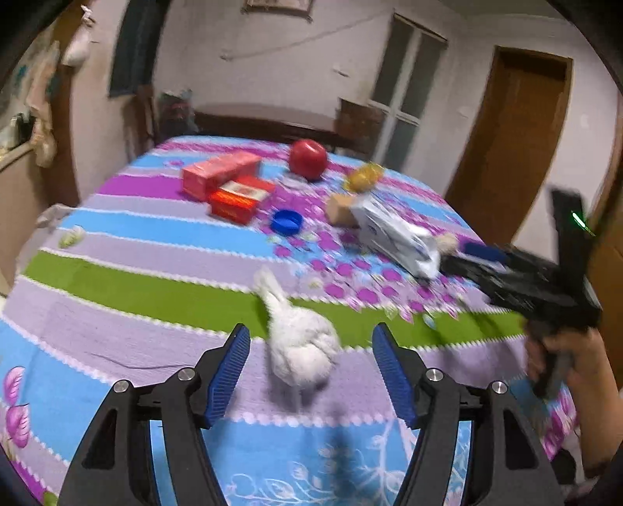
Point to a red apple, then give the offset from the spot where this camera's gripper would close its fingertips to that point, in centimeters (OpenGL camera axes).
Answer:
(308, 157), offset (-0.5, 22.0, -25.5)

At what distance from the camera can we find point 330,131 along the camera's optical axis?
99.2 cm

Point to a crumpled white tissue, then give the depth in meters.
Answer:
[299, 342], 0.134 meters

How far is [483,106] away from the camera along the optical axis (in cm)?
125.3

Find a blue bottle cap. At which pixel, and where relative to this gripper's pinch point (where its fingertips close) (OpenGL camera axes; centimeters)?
[287,222], offset (-2.8, 8.6, -15.5)

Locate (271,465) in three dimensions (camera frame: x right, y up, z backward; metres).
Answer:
(-0.023, -0.118, -0.103)

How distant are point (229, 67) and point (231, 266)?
216.7cm

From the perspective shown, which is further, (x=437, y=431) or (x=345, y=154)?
(x=345, y=154)

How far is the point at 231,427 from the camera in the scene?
11.6cm

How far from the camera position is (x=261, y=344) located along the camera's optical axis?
0.545ft

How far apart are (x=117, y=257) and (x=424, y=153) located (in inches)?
103.06

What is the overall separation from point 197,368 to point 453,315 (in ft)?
0.85

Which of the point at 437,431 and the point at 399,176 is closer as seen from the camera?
the point at 437,431

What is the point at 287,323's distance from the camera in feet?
0.47

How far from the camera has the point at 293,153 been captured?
1.272 ft

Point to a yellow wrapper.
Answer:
[364,176]

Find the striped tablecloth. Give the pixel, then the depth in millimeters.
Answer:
(116,287), 161 millimeters

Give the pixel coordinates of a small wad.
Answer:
[71, 238]

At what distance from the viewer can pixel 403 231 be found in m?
0.26

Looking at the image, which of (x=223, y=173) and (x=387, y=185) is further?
(x=387, y=185)

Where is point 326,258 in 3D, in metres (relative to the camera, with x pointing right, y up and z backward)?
(0.016, 0.007, -0.257)

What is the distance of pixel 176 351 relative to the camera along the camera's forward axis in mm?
143
